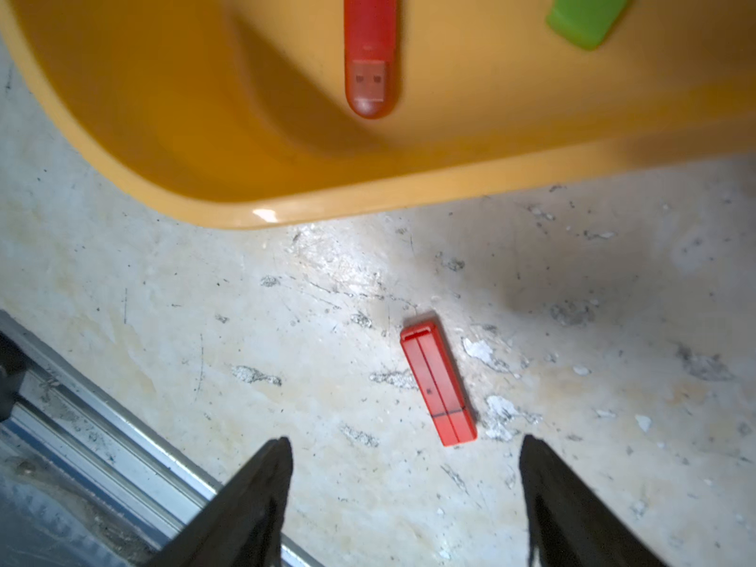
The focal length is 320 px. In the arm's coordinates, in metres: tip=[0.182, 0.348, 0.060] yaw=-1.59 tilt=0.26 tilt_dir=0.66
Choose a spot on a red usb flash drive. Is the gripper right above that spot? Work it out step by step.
Red usb flash drive: at (420, 337)
Going straight down, the gripper lands at: (420, 377)
Error right in the picture ≈ 0.000 m
Error up in the picture ≈ 0.017 m
Picture right, in the arm's axes = (cos(yaw), sin(yaw)) = (cos(-1.59), sin(-1.59)) = (-0.019, -1.000)
Picture up, in the arm's axes = (-sin(yaw), cos(yaw)) = (1.000, -0.019)
Move = error right · picture right + error up · picture up = 0.000 · (-0.019, -1.000) + 0.017 · (1.000, -0.019) = (0.017, 0.000) m
New position = tip + move = (0.182, 0.348) + (0.017, 0.000) = (0.199, 0.348) m
Length of the move = √(0.017² + 0.000²) = 0.017 m
Lined up (within 0.02 m)? 0.017 < 0.02, so yes
